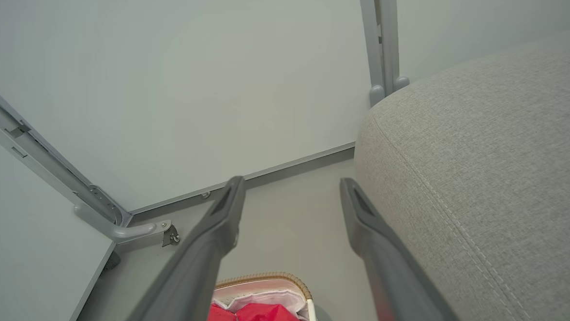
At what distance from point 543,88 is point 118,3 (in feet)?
2.47

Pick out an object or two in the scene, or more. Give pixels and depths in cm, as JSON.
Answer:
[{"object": "clothing", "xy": [260, 320], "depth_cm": 40.7}]

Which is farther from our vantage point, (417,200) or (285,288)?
(285,288)

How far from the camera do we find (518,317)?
14.3 centimetres

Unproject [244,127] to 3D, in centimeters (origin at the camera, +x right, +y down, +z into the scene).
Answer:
(-12.3, -10.0, 73.4)

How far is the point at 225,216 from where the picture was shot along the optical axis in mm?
85

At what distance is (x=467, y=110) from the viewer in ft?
0.92

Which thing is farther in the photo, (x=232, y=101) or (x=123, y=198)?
(x=123, y=198)

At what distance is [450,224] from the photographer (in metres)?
0.21

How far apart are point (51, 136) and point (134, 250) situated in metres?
0.47

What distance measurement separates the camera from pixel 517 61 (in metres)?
0.32

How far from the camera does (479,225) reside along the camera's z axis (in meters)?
0.19

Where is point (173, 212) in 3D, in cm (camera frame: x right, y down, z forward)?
(-46.0, 21.3, 96.9)

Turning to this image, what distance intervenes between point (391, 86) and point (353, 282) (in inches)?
20.55

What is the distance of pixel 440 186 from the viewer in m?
0.24

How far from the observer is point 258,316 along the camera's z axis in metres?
0.41

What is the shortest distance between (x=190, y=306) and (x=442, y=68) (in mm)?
796
